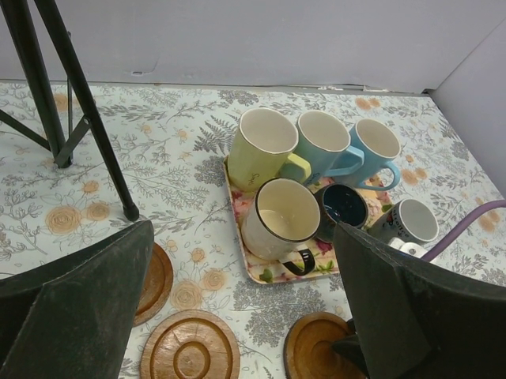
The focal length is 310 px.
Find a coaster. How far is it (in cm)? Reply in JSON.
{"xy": [192, 345], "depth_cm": 35.2}
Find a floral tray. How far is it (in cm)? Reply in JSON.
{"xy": [264, 272], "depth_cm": 42.6}
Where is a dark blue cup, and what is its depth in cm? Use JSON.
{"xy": [340, 203], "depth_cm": 47.3}
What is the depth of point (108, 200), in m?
0.417
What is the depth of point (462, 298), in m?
0.063
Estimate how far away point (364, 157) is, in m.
0.470
